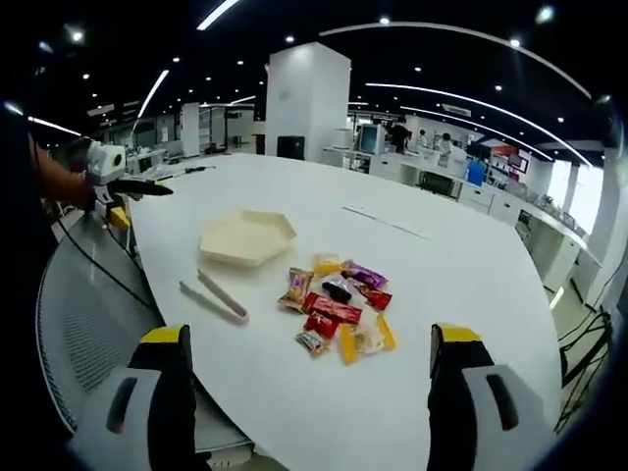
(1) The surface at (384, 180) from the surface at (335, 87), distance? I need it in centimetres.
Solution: 283.9 cm
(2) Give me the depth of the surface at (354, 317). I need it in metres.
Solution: 0.268 m
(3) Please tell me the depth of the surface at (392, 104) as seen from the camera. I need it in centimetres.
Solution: 529.3 cm
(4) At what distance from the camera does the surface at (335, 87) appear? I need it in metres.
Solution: 2.846 m
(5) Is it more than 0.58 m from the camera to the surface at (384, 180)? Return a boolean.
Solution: True
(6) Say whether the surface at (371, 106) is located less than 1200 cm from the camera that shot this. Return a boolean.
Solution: True
